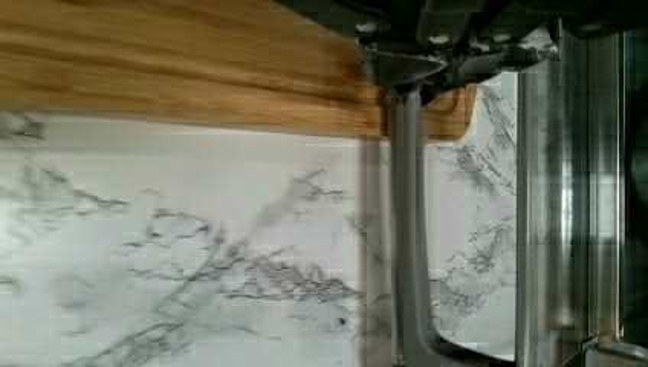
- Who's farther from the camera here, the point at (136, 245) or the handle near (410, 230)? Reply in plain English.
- Looking at the point at (136, 245) and the handle near (410, 230), the one further back is the handle near (410, 230).
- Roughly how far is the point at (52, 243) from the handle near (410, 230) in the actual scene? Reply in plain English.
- From the point at (52, 243) to the handle near (410, 230) it is 14.5 centimeters.
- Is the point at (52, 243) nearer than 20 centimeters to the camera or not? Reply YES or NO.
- YES
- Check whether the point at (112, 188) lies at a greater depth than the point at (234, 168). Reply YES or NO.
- NO
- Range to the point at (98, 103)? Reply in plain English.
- The point at (98, 103) has a depth from the camera of 15.5 centimeters.
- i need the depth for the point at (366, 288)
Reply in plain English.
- By my estimate, the point at (366, 288) is 25.1 centimeters from the camera.
